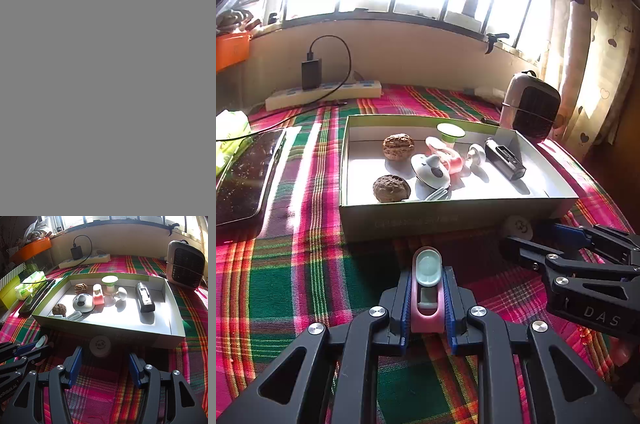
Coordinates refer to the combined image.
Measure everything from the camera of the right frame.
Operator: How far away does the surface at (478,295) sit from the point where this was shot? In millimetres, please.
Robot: 127 millimetres
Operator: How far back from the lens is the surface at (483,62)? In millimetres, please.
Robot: 482 millimetres
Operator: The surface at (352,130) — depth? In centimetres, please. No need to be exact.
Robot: 21 centimetres
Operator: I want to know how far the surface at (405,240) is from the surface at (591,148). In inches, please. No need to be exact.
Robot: 42 inches
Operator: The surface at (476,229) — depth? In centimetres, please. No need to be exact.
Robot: 17 centimetres
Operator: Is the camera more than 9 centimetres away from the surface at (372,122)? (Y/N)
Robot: Y
